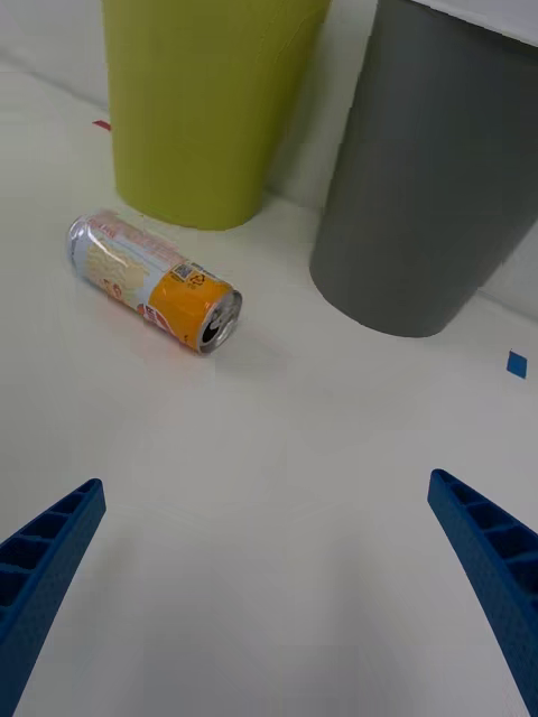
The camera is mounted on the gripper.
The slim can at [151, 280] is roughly 0.05 m across.
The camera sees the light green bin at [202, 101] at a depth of 0.36 m.
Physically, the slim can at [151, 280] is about 0.14 m in length.
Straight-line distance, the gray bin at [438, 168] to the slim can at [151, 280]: 0.21 m.
